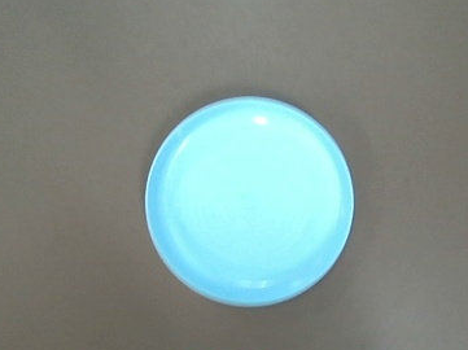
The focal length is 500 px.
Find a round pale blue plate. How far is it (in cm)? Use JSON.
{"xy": [249, 189], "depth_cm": 46.1}
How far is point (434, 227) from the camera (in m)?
0.47
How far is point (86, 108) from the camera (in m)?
0.45
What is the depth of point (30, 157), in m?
0.46
